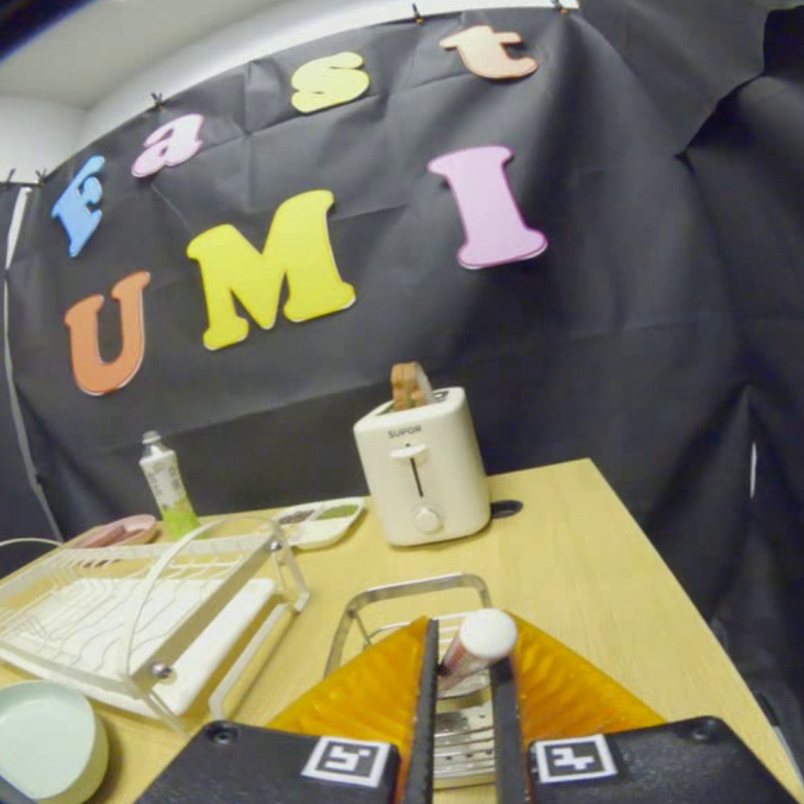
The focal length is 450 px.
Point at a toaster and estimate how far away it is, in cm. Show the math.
Pixel: (420, 467)
Edge pixels: (368, 483), (478, 455)
Span in pixels = sqrt((478 - 368)^2 + (483 - 455)^2) = 114 px
True span: about 12.2 cm
Distance from the camera = focal length * true span / span in pixels = 450 * 12.2 / 114 = 48.2 cm
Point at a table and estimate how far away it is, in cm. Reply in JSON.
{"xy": [595, 587], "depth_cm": 32.6}
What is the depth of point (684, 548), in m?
0.82
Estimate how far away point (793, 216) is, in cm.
46.0
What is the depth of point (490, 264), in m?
0.75
